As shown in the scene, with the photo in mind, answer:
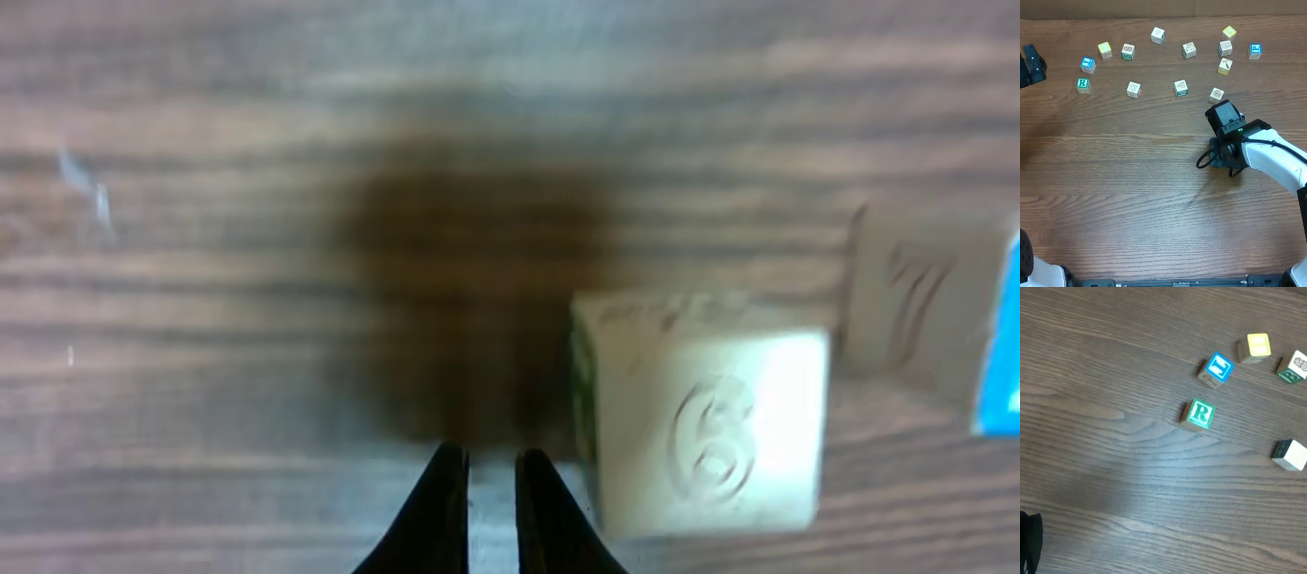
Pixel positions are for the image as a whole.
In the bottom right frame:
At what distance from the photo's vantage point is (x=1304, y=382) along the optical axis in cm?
40.7

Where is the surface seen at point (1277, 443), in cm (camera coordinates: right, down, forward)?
(15.9, 1.7, 38.5)

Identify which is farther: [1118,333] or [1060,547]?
[1118,333]

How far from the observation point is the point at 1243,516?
1.189 ft

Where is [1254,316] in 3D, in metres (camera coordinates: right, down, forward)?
(0.133, -0.166, 0.402)

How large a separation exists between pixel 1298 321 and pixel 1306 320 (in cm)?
1.4

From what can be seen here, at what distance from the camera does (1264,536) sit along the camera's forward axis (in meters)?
0.36

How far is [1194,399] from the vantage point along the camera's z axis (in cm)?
33.8

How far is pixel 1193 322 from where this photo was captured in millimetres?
380

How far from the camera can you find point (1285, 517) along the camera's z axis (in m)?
0.38

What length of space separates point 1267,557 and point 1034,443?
1.073 feet

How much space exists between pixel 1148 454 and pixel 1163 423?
44mm

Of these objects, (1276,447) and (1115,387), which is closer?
(1115,387)

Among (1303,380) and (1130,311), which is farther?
(1303,380)

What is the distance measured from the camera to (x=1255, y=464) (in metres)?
0.37

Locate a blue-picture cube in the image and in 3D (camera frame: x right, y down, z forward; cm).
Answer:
(1216, 368), at (6.6, -7.7, 34.4)

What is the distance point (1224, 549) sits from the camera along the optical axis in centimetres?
35.2

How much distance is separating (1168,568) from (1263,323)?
0.36 meters
